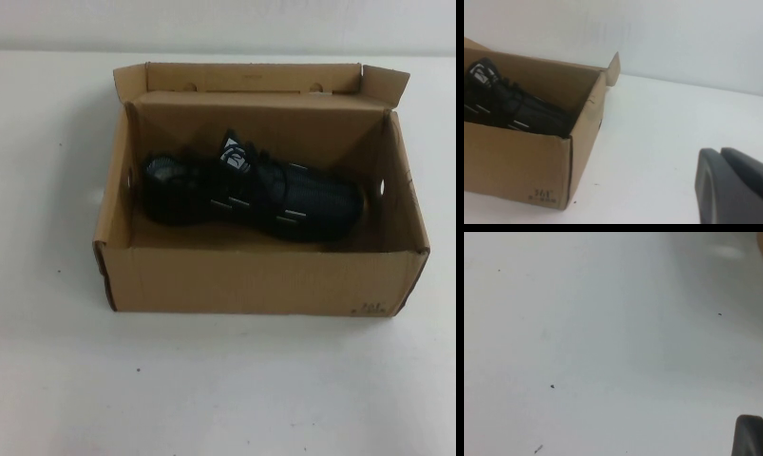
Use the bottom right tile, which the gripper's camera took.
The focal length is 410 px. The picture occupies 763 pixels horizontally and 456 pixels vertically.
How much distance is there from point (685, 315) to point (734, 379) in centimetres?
8.3

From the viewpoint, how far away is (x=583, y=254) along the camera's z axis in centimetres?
43.6

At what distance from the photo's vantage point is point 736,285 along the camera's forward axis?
1.392 feet

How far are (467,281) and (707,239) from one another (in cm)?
28.1

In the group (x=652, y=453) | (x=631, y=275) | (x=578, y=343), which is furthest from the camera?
(x=631, y=275)

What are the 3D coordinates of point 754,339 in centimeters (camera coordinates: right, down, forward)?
(12.2, -0.4, 35.8)

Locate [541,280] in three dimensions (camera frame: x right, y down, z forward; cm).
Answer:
(-6.7, -6.0, 39.1)

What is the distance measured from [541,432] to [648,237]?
0.300m

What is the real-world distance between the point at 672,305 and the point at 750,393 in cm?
11.6

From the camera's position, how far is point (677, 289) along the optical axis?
1.331ft

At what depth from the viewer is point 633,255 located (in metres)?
0.448

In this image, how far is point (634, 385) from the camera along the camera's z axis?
0.984 feet

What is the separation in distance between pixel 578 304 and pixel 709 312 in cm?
12.1

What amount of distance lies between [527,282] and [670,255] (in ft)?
0.534

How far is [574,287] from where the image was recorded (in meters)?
0.389

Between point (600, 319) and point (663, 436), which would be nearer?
point (663, 436)

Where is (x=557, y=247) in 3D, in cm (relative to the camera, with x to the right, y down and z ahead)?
(-6.0, -10.2, 44.1)

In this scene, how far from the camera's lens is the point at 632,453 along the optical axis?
25.5 centimetres

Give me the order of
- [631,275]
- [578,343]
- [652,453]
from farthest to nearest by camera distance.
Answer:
[631,275] > [578,343] > [652,453]

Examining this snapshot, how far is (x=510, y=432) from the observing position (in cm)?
25.8

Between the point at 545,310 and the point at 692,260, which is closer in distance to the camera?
the point at 545,310

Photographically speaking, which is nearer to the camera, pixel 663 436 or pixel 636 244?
pixel 663 436

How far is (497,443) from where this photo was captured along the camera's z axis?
0.822 ft
